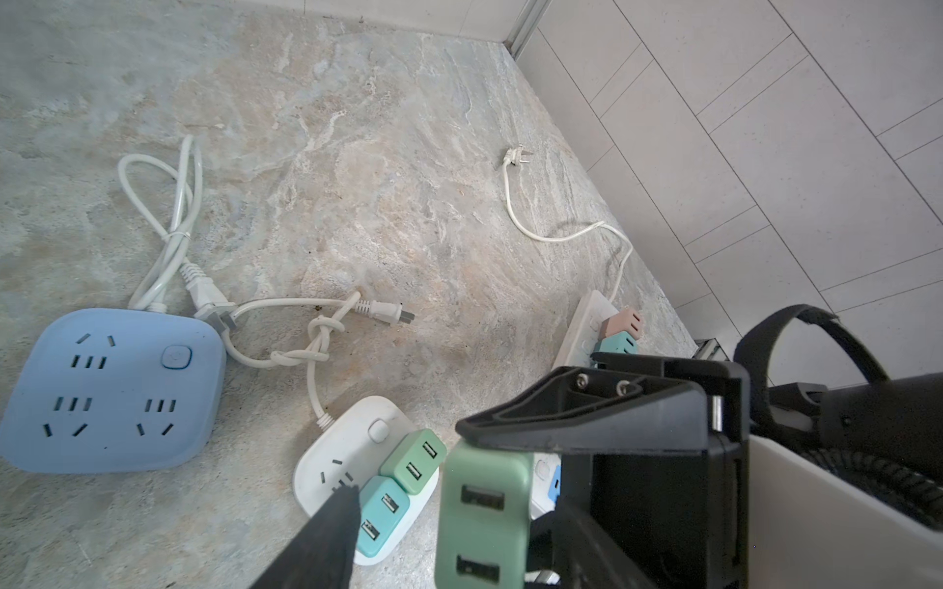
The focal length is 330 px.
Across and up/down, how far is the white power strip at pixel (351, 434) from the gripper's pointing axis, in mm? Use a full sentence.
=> In the gripper frame, pointing the fingers straight at the white power strip at pixel (351, 434) calls for a shift of 82mm to the left and 115mm down.
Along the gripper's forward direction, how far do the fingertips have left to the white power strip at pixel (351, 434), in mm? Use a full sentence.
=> The approach depth from the fingertips to the white power strip at pixel (351, 434) is about 138mm.
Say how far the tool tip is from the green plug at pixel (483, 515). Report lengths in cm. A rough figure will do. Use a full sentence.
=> Measured at the fingertips, my distance to the green plug at pixel (483, 515) is 1cm.
